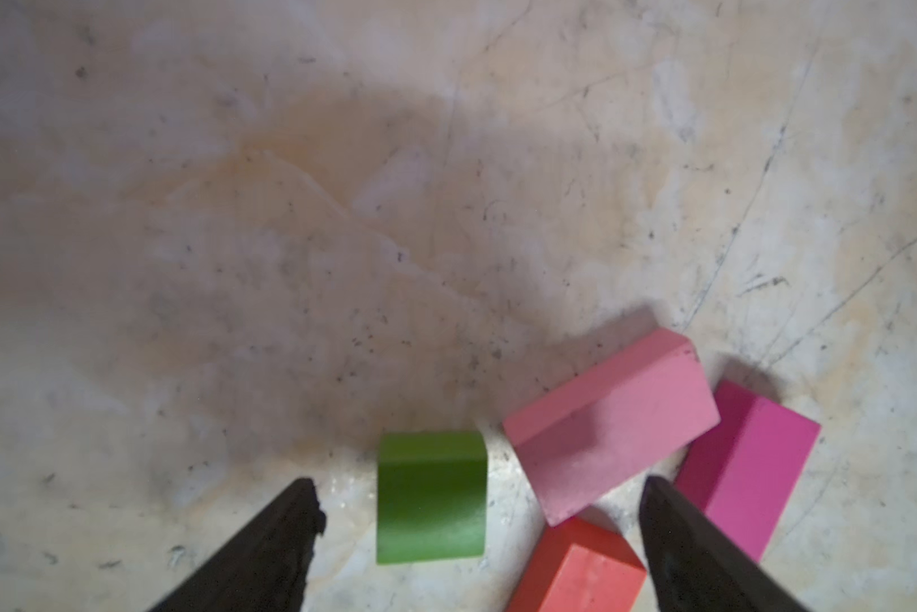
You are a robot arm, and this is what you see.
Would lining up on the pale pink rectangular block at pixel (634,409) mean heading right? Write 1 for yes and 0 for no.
1
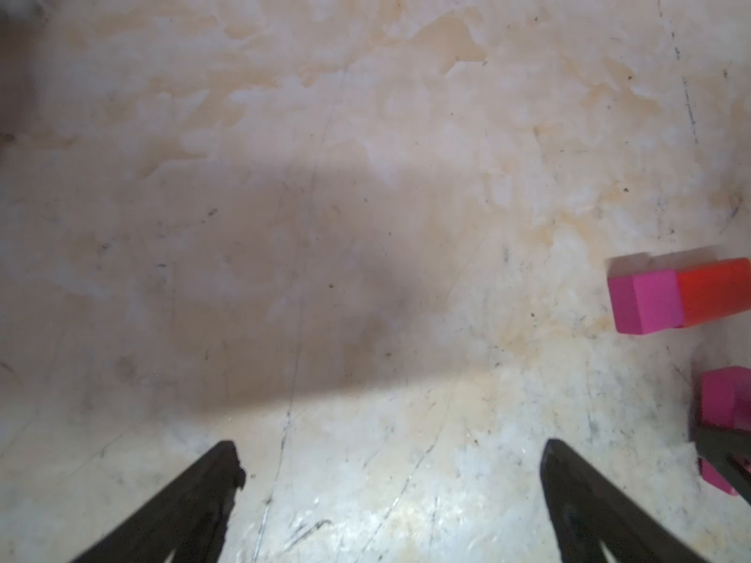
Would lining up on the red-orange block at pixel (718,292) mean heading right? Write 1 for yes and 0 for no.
1
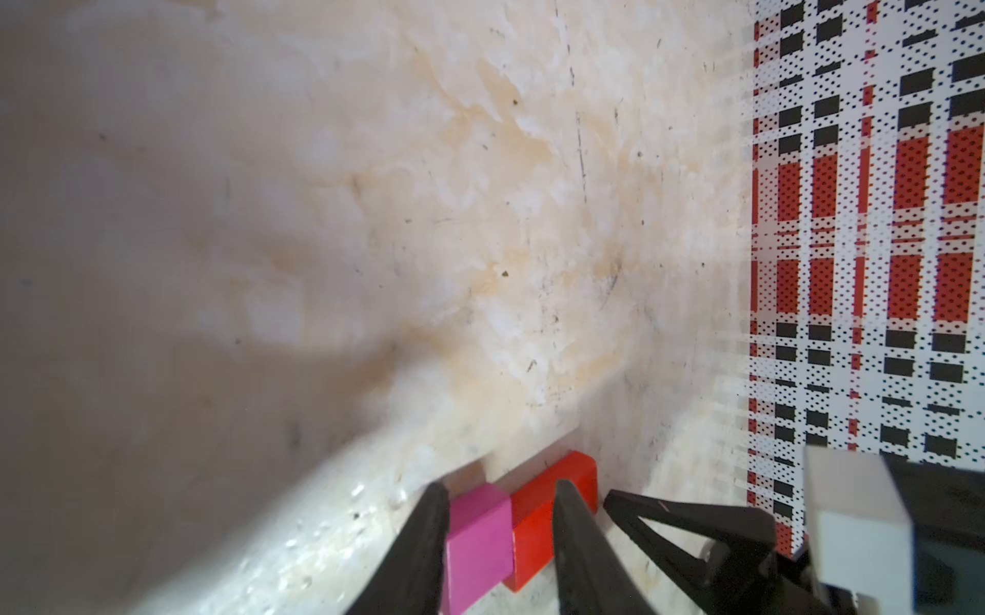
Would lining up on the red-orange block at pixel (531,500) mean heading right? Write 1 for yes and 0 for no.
1
